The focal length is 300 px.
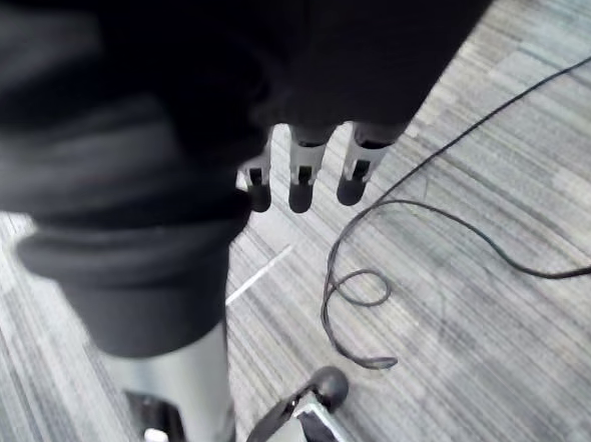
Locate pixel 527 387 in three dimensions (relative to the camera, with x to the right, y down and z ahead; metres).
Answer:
(0.325, 0.234, 0.430)

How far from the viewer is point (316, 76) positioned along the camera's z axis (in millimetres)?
67

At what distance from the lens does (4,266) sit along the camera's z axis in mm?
660

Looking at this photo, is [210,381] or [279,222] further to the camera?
[279,222]

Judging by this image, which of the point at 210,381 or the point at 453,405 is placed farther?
the point at 453,405

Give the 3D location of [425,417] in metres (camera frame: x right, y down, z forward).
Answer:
(0.184, 0.281, 0.433)

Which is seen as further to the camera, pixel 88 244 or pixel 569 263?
pixel 569 263

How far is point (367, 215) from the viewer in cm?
56.0

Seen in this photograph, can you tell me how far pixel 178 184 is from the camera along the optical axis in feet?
0.155

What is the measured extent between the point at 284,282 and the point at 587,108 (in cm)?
62.9

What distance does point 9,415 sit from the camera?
52.4cm

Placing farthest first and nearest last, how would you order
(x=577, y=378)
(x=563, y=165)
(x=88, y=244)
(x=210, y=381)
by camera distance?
1. (x=563, y=165)
2. (x=577, y=378)
3. (x=210, y=381)
4. (x=88, y=244)

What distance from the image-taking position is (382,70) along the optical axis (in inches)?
2.83

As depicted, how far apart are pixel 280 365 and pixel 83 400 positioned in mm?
365

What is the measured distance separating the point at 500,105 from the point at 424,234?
30.0cm

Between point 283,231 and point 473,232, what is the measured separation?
1.056 ft

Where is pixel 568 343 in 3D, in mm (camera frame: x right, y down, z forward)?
(391, 176, 443)

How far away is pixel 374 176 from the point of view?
23.07 inches

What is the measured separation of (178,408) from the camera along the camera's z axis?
0.064 meters

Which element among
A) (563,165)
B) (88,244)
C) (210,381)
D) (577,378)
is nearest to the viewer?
(88,244)

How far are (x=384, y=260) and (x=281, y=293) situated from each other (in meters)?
0.185

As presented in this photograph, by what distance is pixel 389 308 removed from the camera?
0.494 metres
